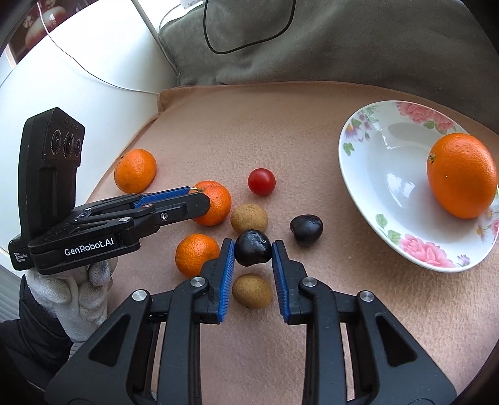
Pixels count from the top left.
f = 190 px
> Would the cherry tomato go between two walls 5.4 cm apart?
Yes.
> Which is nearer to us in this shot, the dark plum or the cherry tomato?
The dark plum.
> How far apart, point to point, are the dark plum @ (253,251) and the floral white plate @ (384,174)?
12.6 cm.
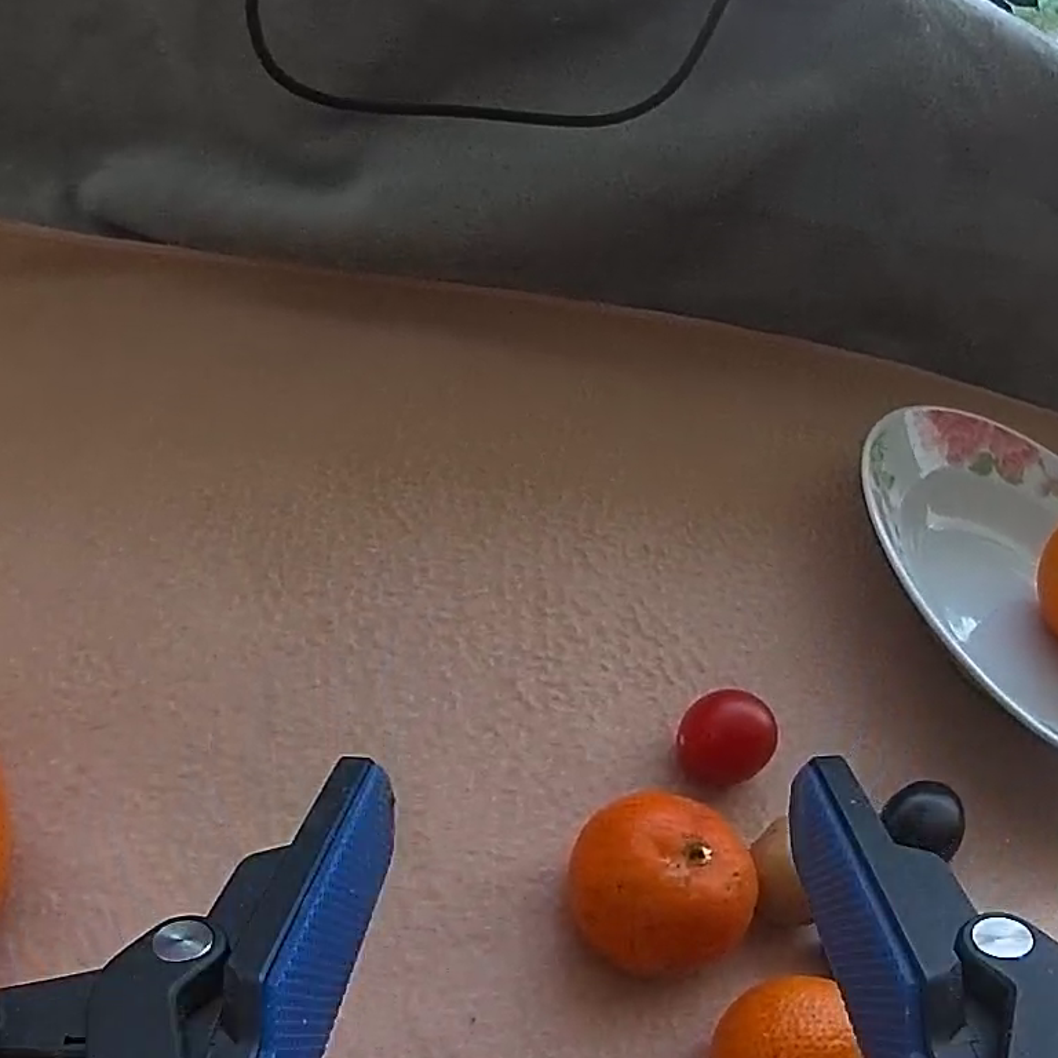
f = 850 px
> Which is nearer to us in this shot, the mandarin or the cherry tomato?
The mandarin.
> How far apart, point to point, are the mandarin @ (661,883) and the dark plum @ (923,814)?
8.7 cm.
